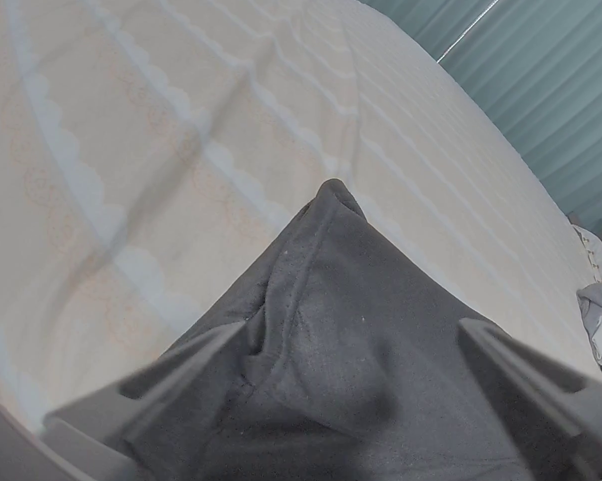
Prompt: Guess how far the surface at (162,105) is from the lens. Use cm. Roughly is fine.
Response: The depth of the surface at (162,105) is 15 centimeters.

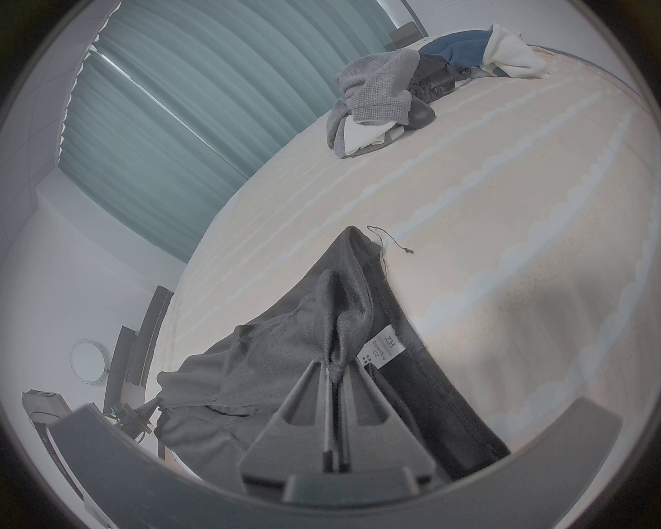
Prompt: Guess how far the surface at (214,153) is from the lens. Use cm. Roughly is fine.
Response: The depth of the surface at (214,153) is 120 centimeters.

